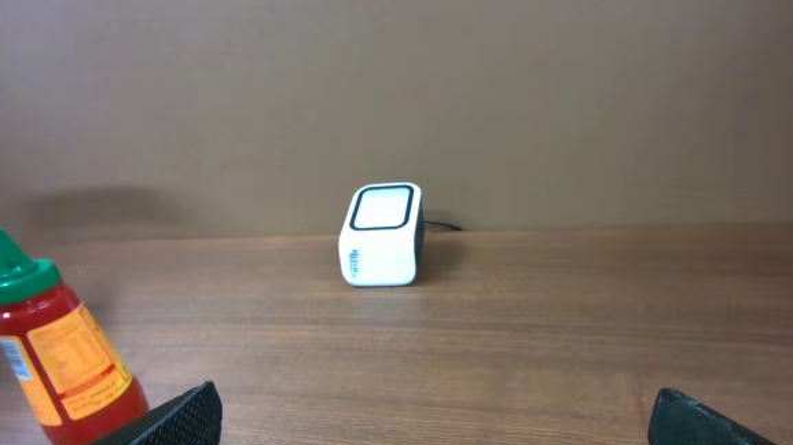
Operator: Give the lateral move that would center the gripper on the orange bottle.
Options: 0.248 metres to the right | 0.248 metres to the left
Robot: 0.248 metres to the left
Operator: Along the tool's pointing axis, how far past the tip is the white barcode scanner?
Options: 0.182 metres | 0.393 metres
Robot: 0.393 metres
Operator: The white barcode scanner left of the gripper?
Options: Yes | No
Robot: Yes
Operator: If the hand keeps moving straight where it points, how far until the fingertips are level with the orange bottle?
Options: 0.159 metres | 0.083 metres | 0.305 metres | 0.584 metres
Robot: 0.159 metres
